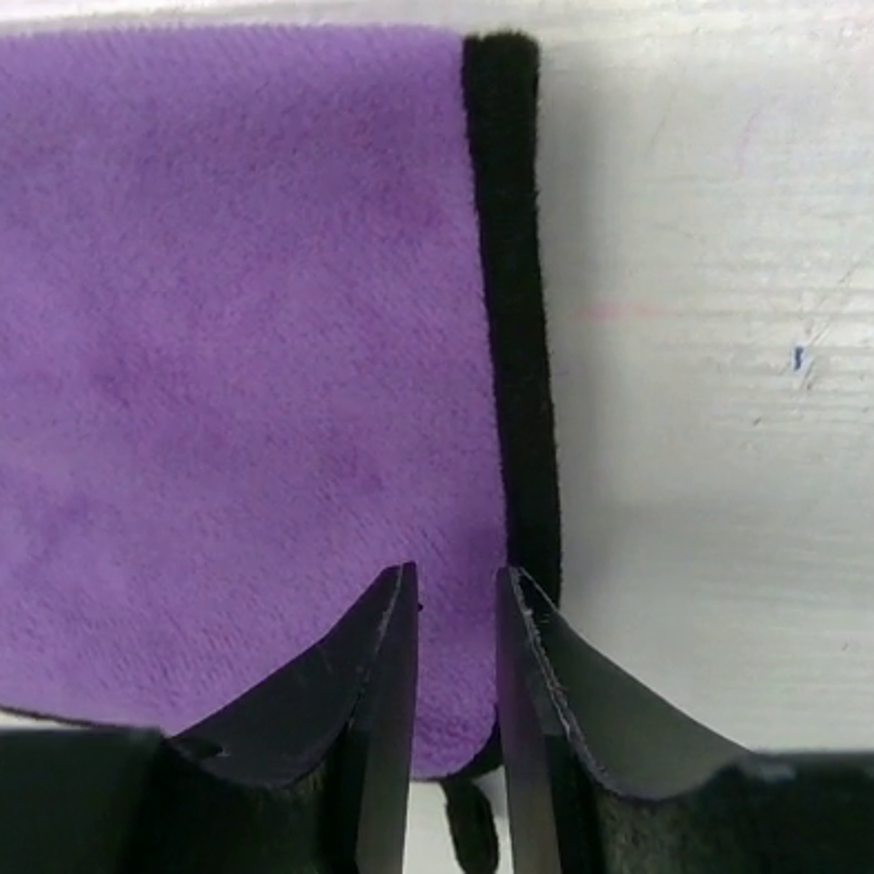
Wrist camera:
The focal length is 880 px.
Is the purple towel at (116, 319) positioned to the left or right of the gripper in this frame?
left

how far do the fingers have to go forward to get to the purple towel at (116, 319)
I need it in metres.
0.044

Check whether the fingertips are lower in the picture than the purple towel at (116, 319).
yes

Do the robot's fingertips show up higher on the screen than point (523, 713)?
yes

